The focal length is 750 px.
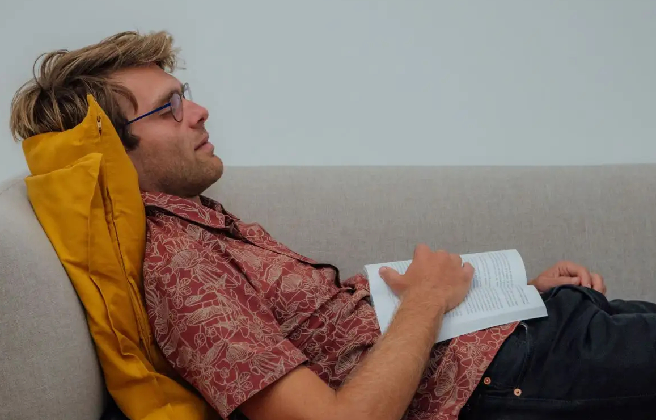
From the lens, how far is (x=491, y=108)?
2.30 m

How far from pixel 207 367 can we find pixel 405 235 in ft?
2.95

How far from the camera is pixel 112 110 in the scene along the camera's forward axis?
155 cm

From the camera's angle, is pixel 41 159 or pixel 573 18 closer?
pixel 41 159

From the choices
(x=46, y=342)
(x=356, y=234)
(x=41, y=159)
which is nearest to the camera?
(x=46, y=342)

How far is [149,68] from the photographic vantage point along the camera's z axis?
1.65m

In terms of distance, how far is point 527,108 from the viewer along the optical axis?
2300mm

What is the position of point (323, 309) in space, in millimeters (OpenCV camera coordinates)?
(-9, 194, 1465)

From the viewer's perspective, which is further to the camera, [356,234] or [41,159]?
[356,234]

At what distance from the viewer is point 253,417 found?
47.9 inches

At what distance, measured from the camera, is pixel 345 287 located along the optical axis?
161 centimetres

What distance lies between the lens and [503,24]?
7.51ft

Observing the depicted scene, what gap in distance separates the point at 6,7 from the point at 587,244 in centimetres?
178

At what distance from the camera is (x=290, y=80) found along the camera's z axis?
2265 mm

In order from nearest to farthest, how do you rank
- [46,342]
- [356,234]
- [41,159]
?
1. [46,342]
2. [41,159]
3. [356,234]

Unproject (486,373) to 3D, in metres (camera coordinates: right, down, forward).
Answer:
(0.30, 0.31, 1.39)

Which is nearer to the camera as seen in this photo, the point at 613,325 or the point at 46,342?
the point at 46,342

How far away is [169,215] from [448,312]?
0.58m

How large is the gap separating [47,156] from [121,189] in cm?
15

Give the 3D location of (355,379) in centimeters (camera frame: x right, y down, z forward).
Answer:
(4, 28, 122)

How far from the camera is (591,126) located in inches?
91.0

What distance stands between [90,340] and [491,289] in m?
0.79

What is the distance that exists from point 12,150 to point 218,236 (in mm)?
1003
